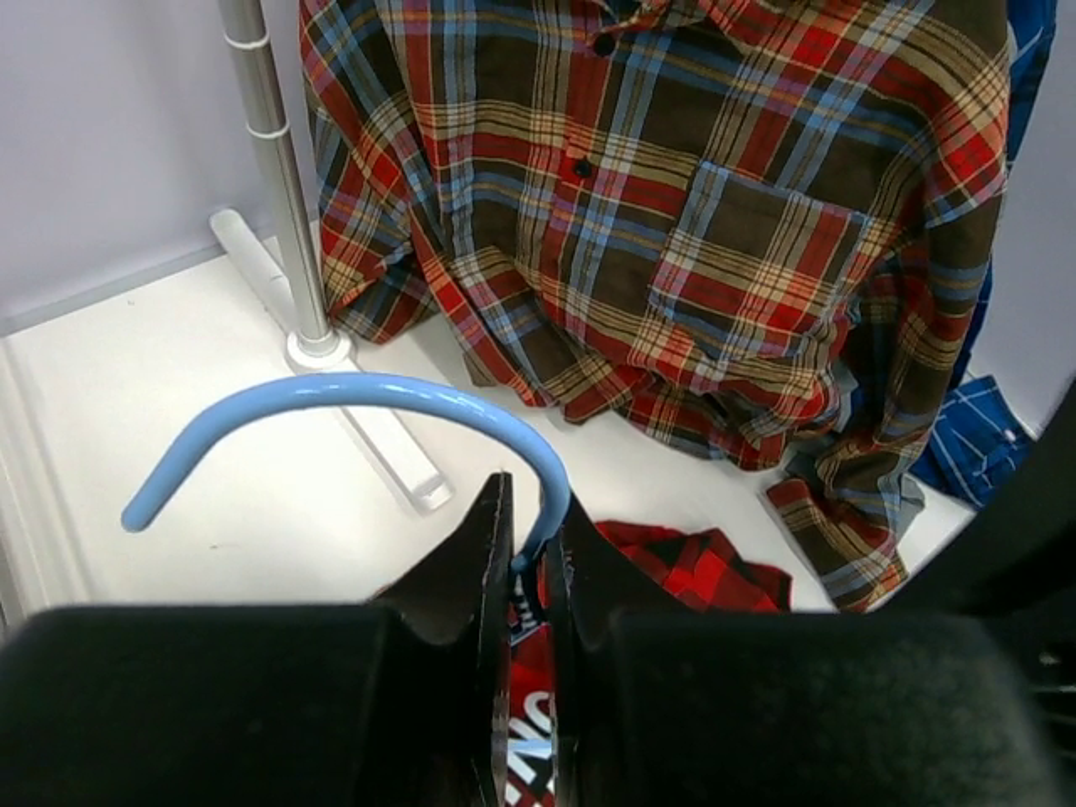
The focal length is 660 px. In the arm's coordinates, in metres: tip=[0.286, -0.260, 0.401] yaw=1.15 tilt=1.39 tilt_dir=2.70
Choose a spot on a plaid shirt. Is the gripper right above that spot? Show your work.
Plaid shirt: at (648, 202)
Where the gripper would land: (467, 694)
Error right in the image ~ 0.096 m
Error up in the image ~ 0.293 m
Image right, in the arm's axes = (cos(yaw), sin(yaw)) = (cos(1.15), sin(1.15)) = (0.408, 0.913)
Image up, in the arm's axes = (-sin(yaw), cos(yaw)) = (-0.913, 0.408)
Move = error right * image right + error up * image up = 0.096 * (0.408, 0.913) + 0.293 * (-0.913, 0.408) = (-0.228, 0.207) m
Goal = tip + move = (0.286, -0.260) + (-0.228, 0.207) = (0.058, -0.053) m
Distance to move = sqrt((-0.228)**2 + 0.207**2) = 0.308 m
Lined up (within 0.02 m)? 0.308 >= 0.02, so no
